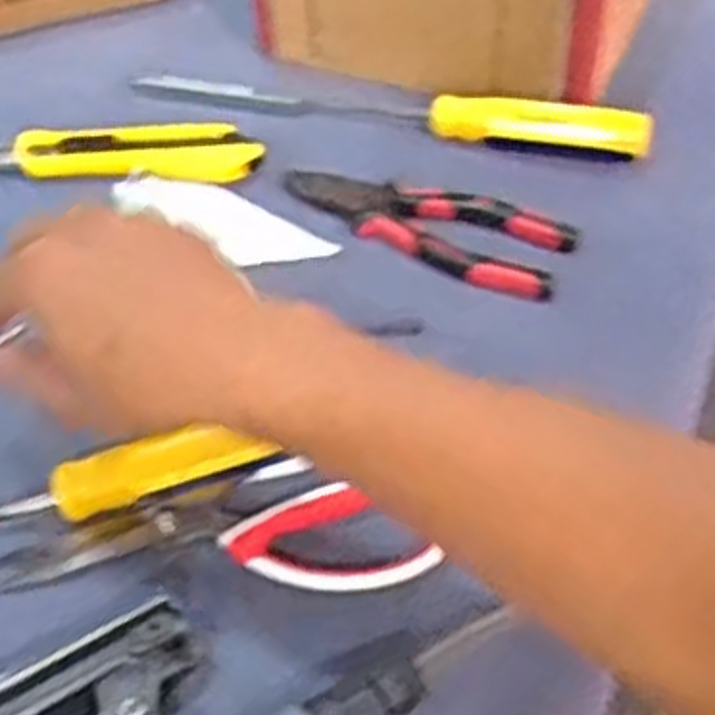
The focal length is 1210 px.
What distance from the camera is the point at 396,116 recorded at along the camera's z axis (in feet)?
2.242

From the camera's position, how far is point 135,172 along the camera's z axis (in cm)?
64.8

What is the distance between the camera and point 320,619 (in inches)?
19.04

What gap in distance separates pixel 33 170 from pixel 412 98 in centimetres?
22.2

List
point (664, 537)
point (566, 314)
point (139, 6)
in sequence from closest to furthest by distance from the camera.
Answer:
1. point (664, 537)
2. point (566, 314)
3. point (139, 6)

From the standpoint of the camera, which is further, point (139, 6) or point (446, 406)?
point (139, 6)

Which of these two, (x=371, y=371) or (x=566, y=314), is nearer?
(x=371, y=371)

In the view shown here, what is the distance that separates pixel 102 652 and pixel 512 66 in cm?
38.9

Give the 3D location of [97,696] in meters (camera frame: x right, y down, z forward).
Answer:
(-0.095, 0.123, 0.449)

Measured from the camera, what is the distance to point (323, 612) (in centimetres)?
48.5

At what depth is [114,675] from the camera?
45.2 cm

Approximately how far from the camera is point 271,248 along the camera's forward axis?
2.072 ft

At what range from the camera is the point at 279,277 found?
623 millimetres

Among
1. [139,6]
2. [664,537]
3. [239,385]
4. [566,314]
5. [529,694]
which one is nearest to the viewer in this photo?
[664,537]

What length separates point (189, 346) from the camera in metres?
0.409

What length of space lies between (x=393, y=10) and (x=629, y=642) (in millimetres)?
415

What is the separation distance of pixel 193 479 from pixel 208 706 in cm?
8.9

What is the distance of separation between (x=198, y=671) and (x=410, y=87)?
0.379 metres

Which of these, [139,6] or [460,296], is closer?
[460,296]

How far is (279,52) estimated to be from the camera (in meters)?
0.729

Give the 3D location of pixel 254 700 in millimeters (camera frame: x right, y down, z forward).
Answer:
(-39, 129, 467)

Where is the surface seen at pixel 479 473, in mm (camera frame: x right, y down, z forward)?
(38, 36, 383)

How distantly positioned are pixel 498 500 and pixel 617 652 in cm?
5.8
